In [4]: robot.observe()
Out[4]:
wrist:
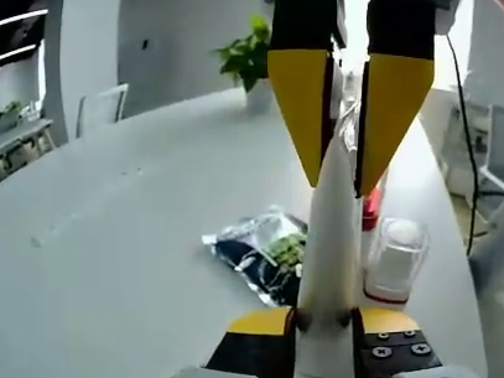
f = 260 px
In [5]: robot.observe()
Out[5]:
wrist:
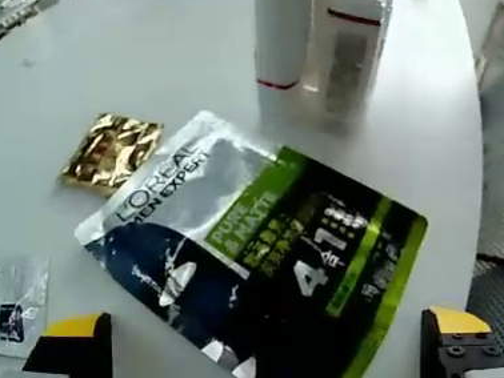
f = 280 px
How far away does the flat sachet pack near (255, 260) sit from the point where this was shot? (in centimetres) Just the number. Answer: 12.9
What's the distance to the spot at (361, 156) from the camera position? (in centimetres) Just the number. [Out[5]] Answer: 16.5
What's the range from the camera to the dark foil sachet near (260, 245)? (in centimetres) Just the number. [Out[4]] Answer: 29.1
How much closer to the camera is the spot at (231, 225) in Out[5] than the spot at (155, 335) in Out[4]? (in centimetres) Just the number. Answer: 5.8
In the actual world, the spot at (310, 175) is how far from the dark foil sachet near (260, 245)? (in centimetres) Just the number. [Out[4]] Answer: 21.7
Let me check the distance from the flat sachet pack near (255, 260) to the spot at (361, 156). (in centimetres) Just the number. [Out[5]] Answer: 9.3
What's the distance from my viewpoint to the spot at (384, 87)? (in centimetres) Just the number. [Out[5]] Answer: 21.0
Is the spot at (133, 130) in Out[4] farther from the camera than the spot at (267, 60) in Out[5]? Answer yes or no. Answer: Yes
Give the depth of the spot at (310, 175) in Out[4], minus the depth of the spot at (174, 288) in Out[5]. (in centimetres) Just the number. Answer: -3.7
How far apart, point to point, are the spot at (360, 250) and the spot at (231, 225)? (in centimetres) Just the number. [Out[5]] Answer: 6.6
